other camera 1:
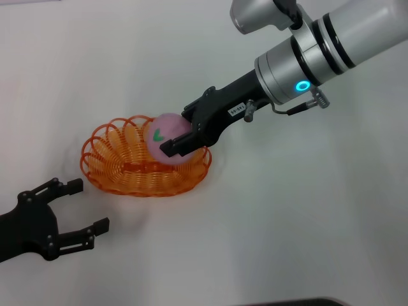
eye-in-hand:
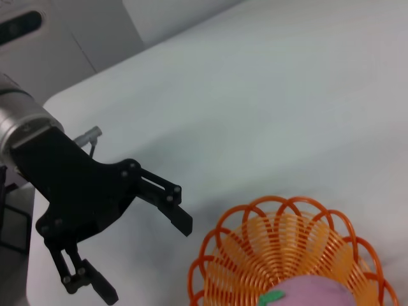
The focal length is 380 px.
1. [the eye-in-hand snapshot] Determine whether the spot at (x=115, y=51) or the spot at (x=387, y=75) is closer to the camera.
the spot at (x=387, y=75)
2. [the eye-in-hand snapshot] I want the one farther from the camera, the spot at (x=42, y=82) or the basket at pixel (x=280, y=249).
the spot at (x=42, y=82)
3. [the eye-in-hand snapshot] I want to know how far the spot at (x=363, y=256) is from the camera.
approximately 29.2 cm
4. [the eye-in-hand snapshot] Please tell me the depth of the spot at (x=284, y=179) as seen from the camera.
approximately 37.2 cm
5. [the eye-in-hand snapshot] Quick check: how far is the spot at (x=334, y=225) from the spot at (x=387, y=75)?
approximately 20.5 cm
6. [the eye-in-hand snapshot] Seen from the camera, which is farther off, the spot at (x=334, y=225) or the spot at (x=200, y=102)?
the spot at (x=200, y=102)
